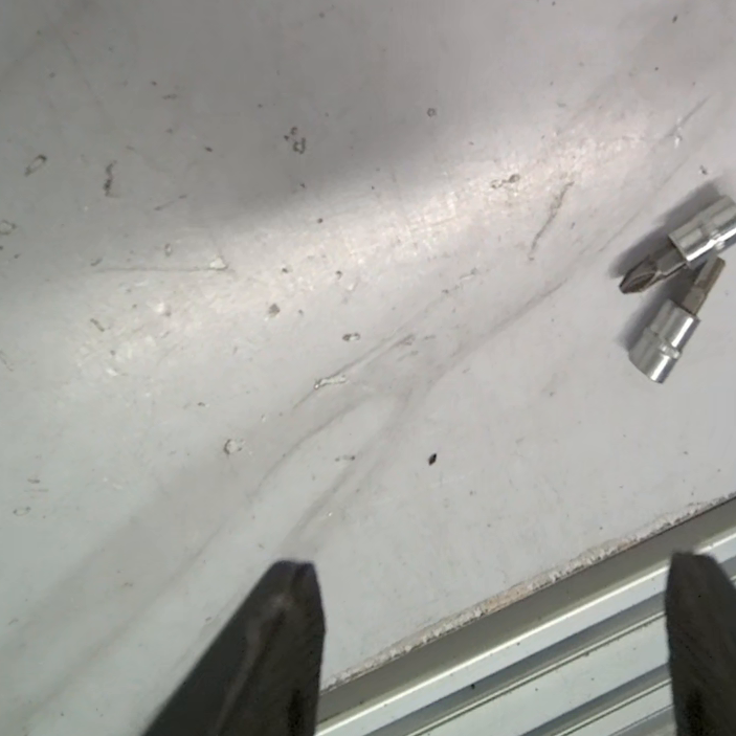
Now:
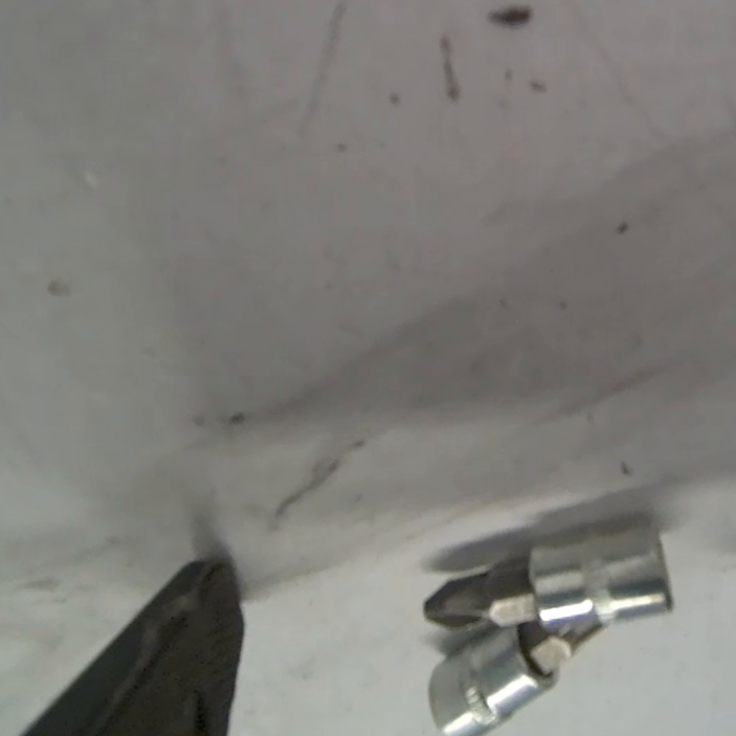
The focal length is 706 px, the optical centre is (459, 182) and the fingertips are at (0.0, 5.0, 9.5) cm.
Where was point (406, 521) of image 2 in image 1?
[598, 237]
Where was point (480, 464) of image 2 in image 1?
[631, 185]
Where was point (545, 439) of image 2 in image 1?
[661, 158]
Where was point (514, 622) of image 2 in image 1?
[673, 271]
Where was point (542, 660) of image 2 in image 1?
[692, 305]
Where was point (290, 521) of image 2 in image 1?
[539, 251]
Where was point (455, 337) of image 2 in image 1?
[611, 100]
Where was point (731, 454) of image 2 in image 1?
out of view
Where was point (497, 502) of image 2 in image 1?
[643, 210]
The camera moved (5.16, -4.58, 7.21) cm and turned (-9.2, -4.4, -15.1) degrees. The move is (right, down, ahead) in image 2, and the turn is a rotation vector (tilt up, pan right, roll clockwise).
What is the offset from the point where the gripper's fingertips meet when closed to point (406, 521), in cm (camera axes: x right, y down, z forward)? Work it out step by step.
Match in image 1: (598, 237)
Lens distortion: small
Without the rotation = (598, 237) rotated by (9.2, 4.4, 15.1) degrees = (650, 167)
Parallax in y = 167 - 521 = -354 px
Pixels from centre = 167 - 182 = -15 px
Depth = (focal length × move down - pixels from centre × move ahead) / parallax = (706 × (-4.58) - (-15) × 7.21) / (-354) = (-3233.48 - (-108.15)) / (-354) = -3125.33 / (-354) = 8.8 cm
Right of the camera ≈ -0.7 cm
Down from the camera ≈ 4.0 cm
Offset = (right, down, depth) - fingertips = (-0.7, 4.0, 8.8) - (0.0, 5.0, 9.5) = (-0.7, -1.0, -0.7) cm
If I closed now, would that point be between the fingertips? maybe
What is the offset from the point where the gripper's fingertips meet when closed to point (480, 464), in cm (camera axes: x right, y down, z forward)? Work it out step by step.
Match in image 1: (631, 185)
Lens distortion: small
Without the rotation = (631, 185) rotated by (9.2, 4.4, 15.1) degrees = (699, 124)
Parallax in y = 124 - 464 = -340 px
Pixels from centre = 124 - 182 = -58 px
Depth = (focal length × move down - pixels from centre × move ahead) / parallax = (706 × (-4.58) - (-58) × 7.21) / (-340) = (-3233.48 - (-418.18)) / (-340) = -2815.3 / (-340) = 8.3 cm
Right of the camera ≈ 0.2 cm
Down from the camera ≈ 3.1 cm
Offset = (right, down, depth) - fingertips = (0.2, 3.1, 8.3) - (0.0, 5.0, 9.5) = (0.2, -1.9, -1.2) cm
If I closed now, would that point be between the fingertips? no
